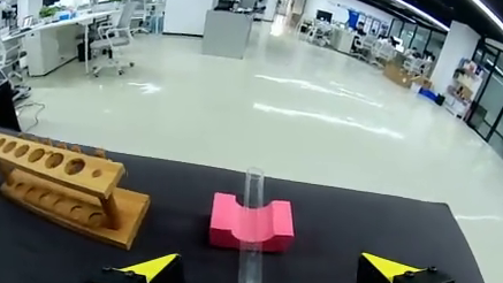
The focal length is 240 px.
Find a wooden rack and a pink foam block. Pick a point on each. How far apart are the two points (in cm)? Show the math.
Wooden rack: at (76, 177), depth ≈ 14.7 cm
Pink foam block: at (237, 226), depth ≈ 22.7 cm
Offset in the image plane ≈ 13.3 cm
Depth offset = 22.7 - 14.7 = 8.0 cm
Distance = sqrt(offset in the image plane^2 + depth offset^2) = sqrt(13.3^2 + 8.0^2) = 15.5 cm
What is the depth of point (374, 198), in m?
0.36
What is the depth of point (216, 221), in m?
0.21
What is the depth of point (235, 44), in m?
3.26
